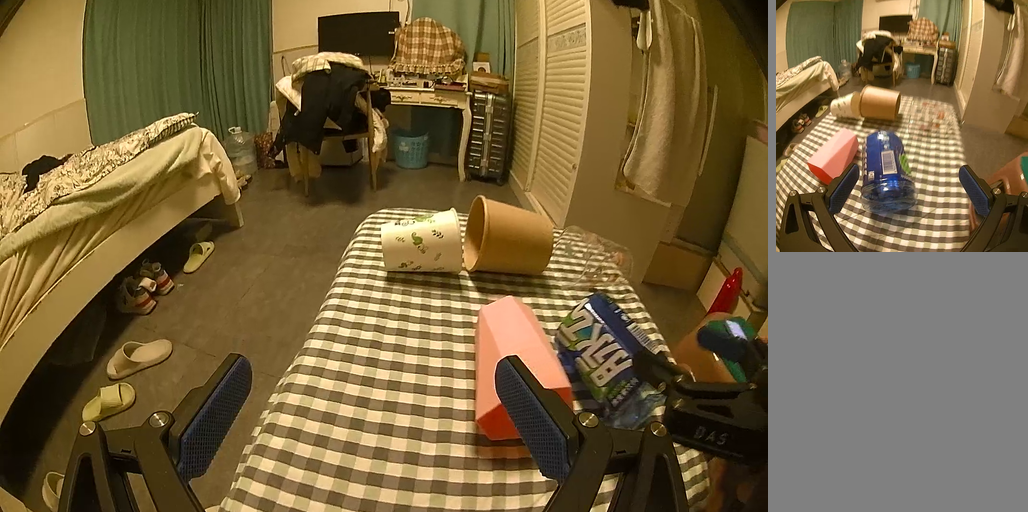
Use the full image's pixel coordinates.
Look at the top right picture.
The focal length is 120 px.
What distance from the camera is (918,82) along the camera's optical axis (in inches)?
82.83

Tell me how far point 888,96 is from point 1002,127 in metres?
1.41

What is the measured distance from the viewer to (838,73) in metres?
2.33

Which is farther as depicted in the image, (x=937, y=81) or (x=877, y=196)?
(x=937, y=81)

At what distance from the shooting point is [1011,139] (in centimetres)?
96.5

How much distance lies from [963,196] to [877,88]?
11.49 inches

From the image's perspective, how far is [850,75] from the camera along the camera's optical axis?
7.794 ft

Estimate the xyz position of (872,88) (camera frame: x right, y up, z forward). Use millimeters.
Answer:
(-73, 94, 282)

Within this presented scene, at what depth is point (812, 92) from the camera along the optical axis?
1.06m

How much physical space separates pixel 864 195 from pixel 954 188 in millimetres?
138

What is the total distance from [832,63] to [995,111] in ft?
12.64

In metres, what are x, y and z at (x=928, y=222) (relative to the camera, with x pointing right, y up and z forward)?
(0.034, -0.133, 0.122)

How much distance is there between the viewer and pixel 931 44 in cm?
172.8

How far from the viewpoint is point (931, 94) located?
1697 mm

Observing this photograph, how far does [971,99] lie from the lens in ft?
3.25

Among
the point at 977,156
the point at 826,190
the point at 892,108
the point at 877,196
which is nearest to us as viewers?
the point at 826,190
